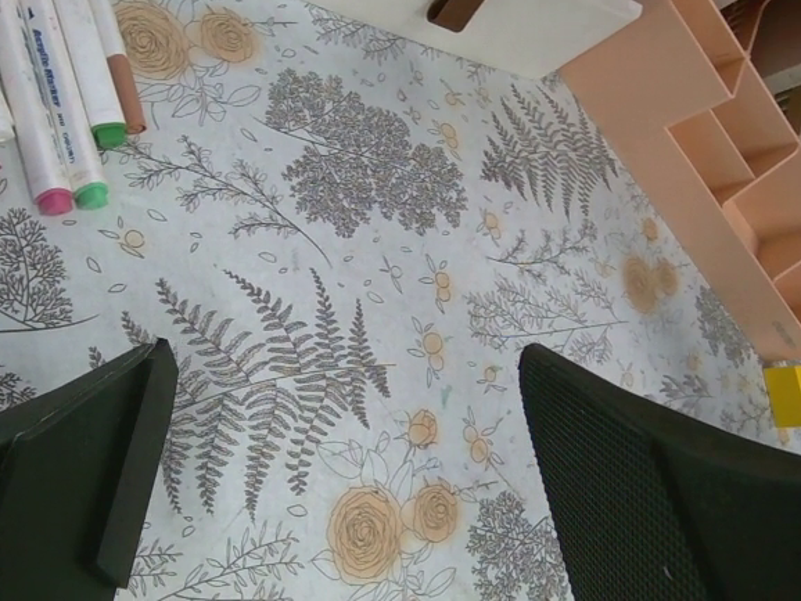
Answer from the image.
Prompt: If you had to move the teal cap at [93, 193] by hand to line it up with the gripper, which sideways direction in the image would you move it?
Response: right

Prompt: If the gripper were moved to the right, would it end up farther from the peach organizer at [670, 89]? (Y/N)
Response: N

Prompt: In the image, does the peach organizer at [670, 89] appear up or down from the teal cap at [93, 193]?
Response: up

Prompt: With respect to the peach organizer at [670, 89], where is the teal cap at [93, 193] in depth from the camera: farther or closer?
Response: closer

